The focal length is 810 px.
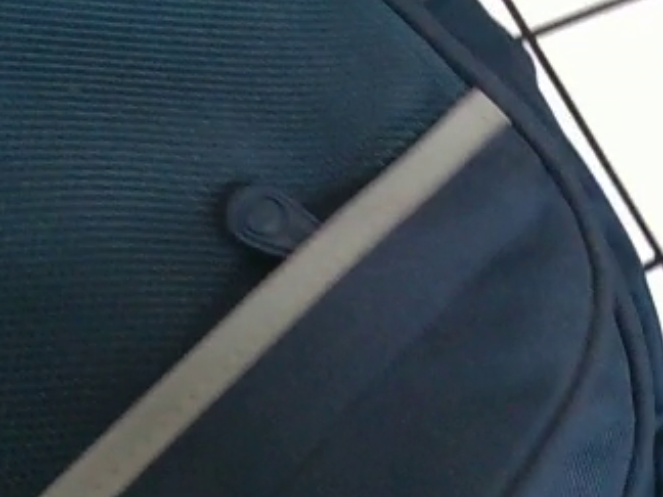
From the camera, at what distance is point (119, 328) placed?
15.6 centimetres

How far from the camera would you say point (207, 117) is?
0.174 m

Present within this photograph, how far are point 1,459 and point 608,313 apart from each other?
0.121m

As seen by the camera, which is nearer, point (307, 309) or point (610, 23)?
point (307, 309)

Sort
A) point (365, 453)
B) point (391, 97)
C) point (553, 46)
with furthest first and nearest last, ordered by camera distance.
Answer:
point (553, 46)
point (391, 97)
point (365, 453)

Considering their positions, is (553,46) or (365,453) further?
(553,46)

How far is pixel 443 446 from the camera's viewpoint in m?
0.152

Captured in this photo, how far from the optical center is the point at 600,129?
308 mm

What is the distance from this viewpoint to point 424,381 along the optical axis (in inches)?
6.14

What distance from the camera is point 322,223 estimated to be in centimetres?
16.4

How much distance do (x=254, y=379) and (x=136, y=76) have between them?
70 mm

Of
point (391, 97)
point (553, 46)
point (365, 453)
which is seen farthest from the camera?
point (553, 46)

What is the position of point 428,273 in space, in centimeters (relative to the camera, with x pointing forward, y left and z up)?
(16.1, -1.9, -0.5)

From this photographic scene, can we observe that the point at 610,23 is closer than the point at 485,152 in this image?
No

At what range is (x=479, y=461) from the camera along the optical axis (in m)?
0.151

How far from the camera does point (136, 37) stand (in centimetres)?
17.6

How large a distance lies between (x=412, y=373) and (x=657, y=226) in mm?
181

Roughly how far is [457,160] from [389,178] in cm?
1.5

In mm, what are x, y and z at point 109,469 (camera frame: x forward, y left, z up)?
(145, 40, -40)

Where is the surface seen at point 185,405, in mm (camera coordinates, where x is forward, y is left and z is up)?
(149, 27, -29)

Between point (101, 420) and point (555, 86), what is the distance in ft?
0.743

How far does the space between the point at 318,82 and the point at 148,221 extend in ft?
0.159

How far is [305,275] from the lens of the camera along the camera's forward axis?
0.159 meters
